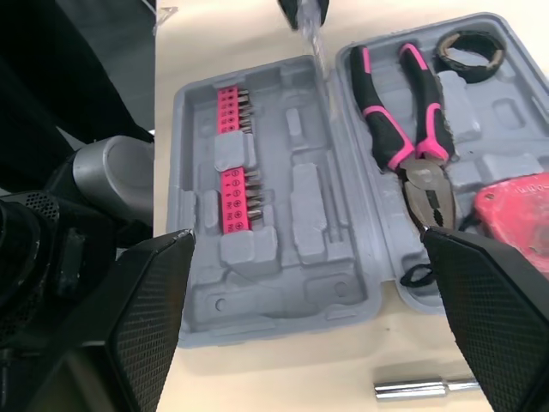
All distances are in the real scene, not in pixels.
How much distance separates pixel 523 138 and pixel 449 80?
0.059 meters

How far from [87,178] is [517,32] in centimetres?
40.3

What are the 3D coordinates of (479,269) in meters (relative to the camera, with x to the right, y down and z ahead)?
(0.044, 0.013, 0.072)

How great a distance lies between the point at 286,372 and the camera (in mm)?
185

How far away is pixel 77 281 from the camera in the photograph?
26.7 cm

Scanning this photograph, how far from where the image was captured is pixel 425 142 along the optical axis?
0.199 metres

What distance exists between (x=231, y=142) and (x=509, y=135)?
17.7 cm

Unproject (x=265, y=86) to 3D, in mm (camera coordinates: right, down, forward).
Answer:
(-8, -97, 265)

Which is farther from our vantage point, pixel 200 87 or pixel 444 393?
pixel 200 87

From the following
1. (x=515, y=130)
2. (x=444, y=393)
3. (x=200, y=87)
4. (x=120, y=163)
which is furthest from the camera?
(x=120, y=163)

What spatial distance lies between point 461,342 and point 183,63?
1.042 feet

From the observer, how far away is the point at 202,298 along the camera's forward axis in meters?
0.202

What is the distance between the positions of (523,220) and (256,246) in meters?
0.142

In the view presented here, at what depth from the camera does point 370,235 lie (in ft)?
0.621

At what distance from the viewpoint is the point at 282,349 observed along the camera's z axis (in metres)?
0.189

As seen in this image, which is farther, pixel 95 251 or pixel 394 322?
pixel 95 251

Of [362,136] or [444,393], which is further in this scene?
[362,136]

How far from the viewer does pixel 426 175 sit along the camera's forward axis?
193mm

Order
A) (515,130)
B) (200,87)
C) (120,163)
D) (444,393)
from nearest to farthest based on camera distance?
(444,393)
(515,130)
(200,87)
(120,163)

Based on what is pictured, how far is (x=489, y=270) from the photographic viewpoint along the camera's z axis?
69 millimetres

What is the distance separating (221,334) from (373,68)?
0.213m

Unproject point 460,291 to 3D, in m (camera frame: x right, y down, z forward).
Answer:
(0.045, 0.020, 0.081)

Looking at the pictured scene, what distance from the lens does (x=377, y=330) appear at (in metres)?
0.184
